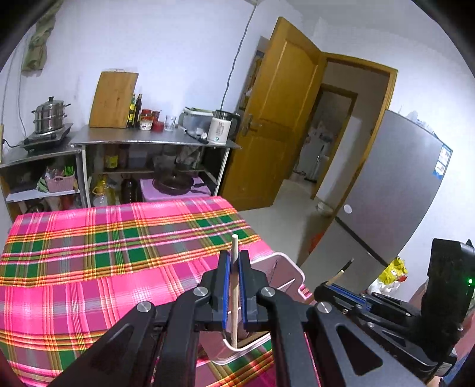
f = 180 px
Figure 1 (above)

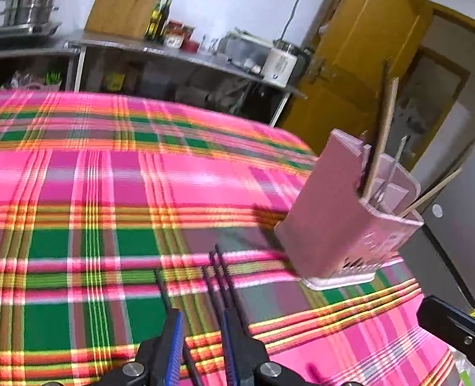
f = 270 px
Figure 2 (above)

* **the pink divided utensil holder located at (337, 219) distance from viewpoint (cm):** 25.2
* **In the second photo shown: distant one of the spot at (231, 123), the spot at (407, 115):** spot at (407, 115)
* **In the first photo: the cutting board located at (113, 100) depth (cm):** 93.2
